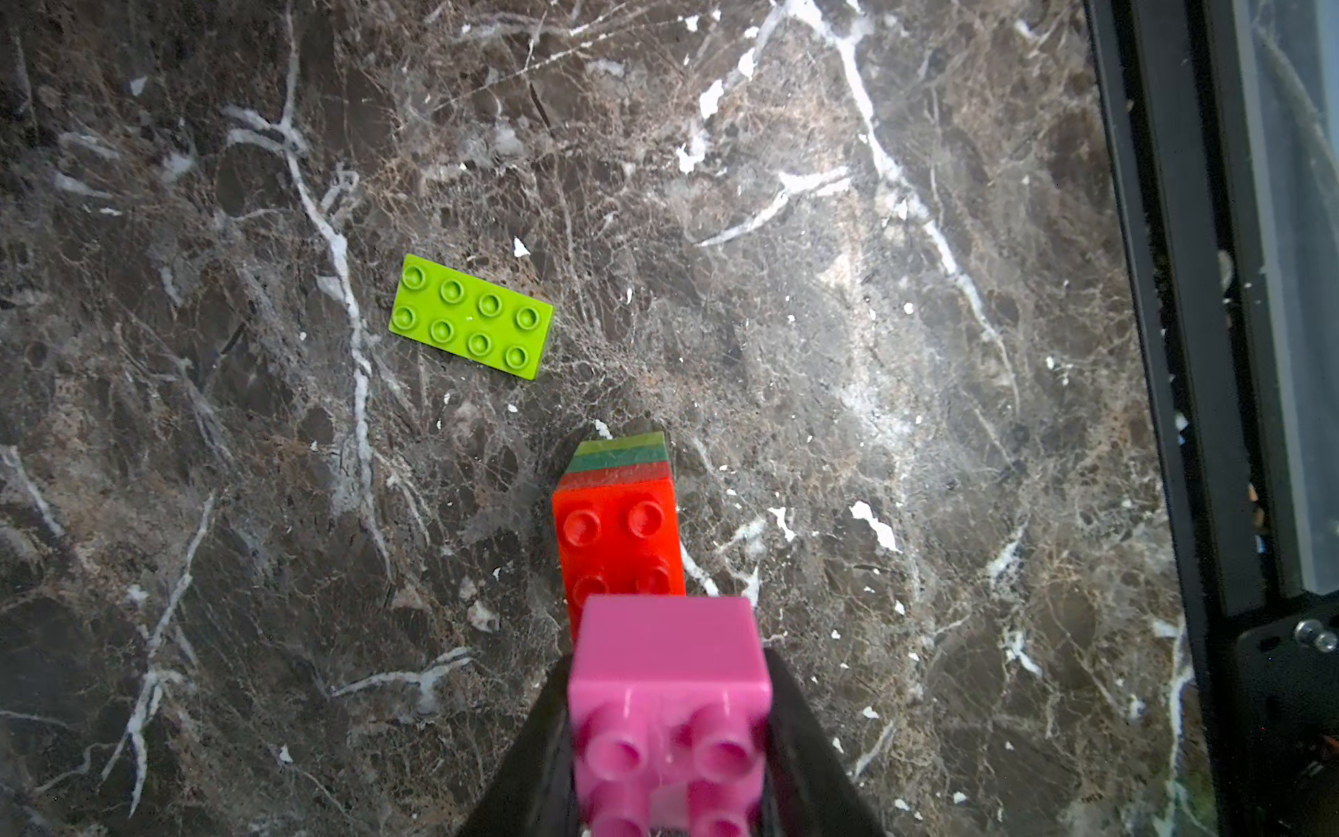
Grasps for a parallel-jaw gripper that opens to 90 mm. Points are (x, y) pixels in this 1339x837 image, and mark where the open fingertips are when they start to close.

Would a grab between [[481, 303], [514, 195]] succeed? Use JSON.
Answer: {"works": false, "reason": "finger_hits_object"}

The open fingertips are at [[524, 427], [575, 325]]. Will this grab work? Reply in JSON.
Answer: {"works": false, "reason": "slips"}

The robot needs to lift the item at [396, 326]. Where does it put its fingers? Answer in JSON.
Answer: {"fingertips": [[460, 380], [493, 255]]}

